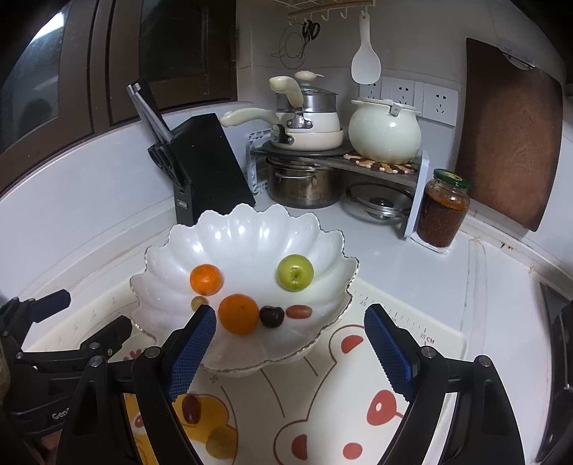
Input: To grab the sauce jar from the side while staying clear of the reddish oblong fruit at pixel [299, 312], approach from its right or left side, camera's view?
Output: right
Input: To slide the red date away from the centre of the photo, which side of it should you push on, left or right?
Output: right
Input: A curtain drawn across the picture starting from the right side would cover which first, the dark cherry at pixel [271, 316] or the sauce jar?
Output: the sauce jar
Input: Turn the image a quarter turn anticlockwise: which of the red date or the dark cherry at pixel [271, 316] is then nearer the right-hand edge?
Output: the red date
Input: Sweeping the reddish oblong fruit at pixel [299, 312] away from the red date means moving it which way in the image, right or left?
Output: right
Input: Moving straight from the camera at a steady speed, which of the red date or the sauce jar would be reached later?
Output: the sauce jar
